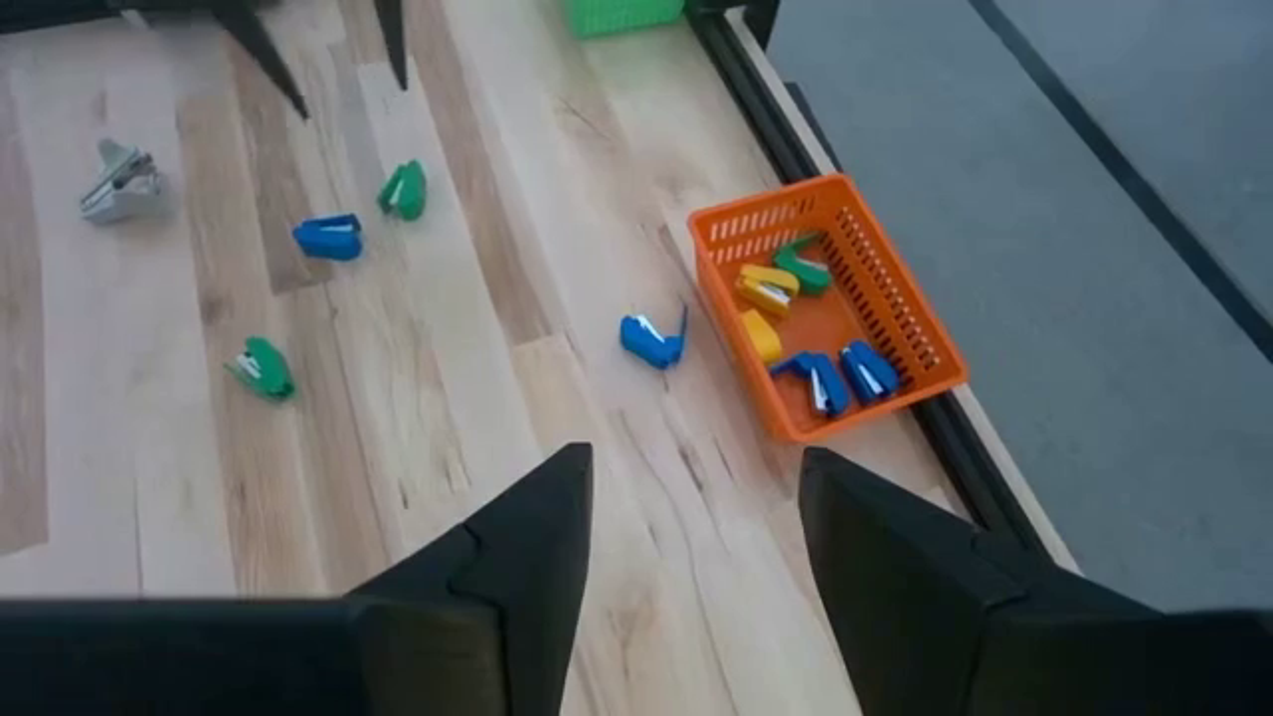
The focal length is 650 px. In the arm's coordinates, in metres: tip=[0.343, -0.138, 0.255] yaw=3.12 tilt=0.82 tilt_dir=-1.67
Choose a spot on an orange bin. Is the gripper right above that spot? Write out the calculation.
Orange bin: pixel (872, 307)
Going straight down, the gripper lands at: (619, 611)
Offset right in the image: about 0.157 m
Offset up in the image: about 0.181 m
Image right, in the arm's axes = (cos(yaw), sin(yaw)) = (cos(3.12), sin(3.12)) = (-1.000, 0.022)
Image up, in the arm's axes = (-sin(yaw), cos(yaw)) = (-0.022, -1.000)
Move = offset right * image right + offset up * image up = 0.157 * (-1.000, 0.022) + 0.181 * (-0.022, -1.000) = (-0.161, -0.178) m
Target = tip + move = (0.343, -0.138) + (-0.161, -0.178) = (0.182, -0.316) m
Distance to move = sqrt((-0.161)^2 + (-0.178)^2) = 0.240 m
Lined up (within 0.02 m)? 0.240 >= 0.02, so no
